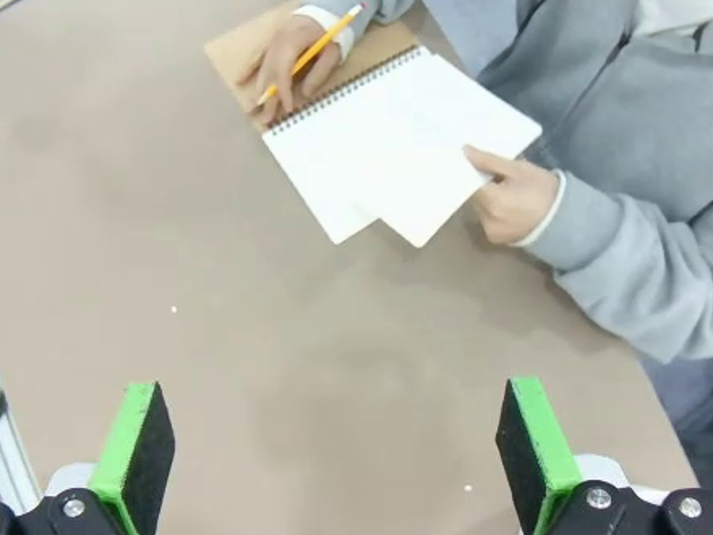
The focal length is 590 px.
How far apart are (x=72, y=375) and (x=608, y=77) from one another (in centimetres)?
60.4

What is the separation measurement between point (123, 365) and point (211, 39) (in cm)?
37.1

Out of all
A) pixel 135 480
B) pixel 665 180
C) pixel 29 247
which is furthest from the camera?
pixel 29 247

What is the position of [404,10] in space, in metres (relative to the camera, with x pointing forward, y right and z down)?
(0.627, 0.052, -0.292)

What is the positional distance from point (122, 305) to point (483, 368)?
1.170 ft

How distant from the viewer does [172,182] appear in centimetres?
58.7

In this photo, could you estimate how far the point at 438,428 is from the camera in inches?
20.85

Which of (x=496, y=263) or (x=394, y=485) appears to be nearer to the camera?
(x=394, y=485)

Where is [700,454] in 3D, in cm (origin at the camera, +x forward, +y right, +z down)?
(119.4, 81.5, 45.4)

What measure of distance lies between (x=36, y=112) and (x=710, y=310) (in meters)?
0.753

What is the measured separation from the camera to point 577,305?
0.560m

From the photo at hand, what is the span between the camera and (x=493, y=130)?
542 millimetres

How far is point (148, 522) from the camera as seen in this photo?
11.0 cm

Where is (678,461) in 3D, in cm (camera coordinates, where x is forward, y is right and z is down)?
(52.3, 32.8, 20.2)

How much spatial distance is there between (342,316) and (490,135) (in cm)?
22.1

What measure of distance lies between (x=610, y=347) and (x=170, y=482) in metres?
0.447

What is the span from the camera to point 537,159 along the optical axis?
2.127 ft

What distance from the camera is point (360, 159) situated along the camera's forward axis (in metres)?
0.570

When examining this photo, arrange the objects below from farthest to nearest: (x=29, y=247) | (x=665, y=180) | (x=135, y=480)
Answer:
(x=29, y=247) → (x=665, y=180) → (x=135, y=480)

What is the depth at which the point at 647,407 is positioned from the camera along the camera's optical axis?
536mm

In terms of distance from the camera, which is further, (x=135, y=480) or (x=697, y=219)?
(x=697, y=219)

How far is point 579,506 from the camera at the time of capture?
0.293 ft

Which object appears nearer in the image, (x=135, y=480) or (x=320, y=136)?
(x=135, y=480)
